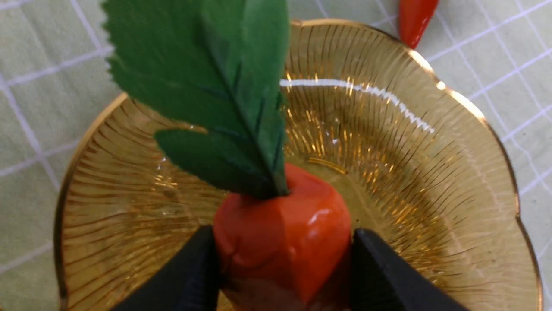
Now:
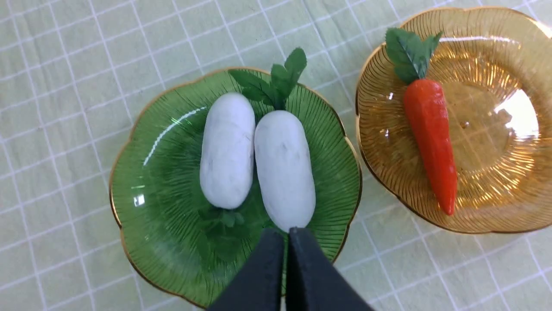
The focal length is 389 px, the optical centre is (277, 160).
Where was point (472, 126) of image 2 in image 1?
hidden
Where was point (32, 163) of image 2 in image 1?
out of view
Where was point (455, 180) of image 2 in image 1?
out of view
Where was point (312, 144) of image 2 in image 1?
out of view
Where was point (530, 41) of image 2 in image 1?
[408, 90]
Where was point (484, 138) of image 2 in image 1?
hidden
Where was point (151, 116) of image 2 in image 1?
out of view
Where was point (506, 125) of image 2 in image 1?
hidden
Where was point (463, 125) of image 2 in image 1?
hidden
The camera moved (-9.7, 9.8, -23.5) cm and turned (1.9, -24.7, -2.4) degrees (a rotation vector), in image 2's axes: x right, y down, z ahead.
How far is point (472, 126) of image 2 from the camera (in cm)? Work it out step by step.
In image 1: hidden, so can't triangulate
Estimated depth: about 43.3 cm
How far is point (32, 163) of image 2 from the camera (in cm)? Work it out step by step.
In image 1: out of view, so can't triangulate
Estimated depth: about 44.1 cm
